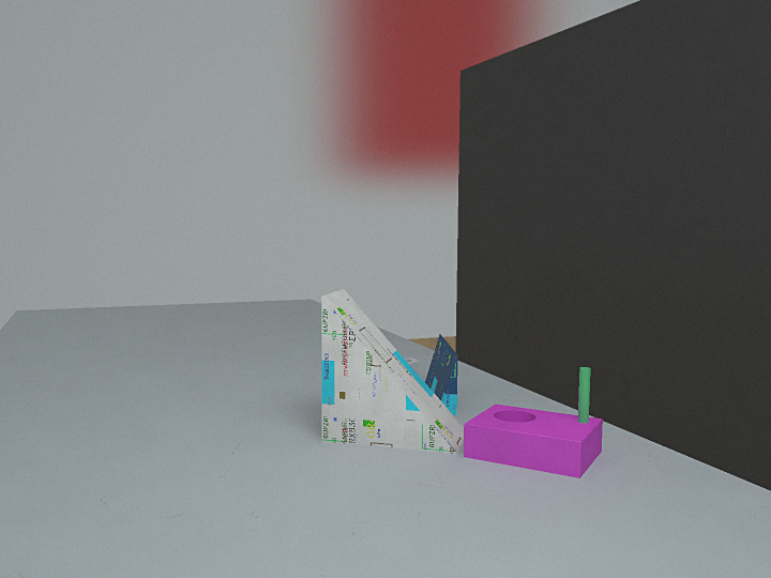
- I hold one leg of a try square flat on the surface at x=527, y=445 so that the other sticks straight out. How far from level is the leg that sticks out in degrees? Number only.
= 0
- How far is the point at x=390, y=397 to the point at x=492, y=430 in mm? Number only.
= 78
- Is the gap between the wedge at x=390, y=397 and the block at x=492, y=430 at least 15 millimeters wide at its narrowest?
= No.
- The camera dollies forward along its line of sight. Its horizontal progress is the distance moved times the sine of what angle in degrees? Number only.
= 84
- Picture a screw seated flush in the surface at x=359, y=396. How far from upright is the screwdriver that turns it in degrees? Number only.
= 90
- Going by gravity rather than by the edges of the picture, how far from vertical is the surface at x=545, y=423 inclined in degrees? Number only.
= 90
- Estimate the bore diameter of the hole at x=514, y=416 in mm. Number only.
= 31
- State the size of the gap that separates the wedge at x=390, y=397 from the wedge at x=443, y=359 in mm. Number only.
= 40
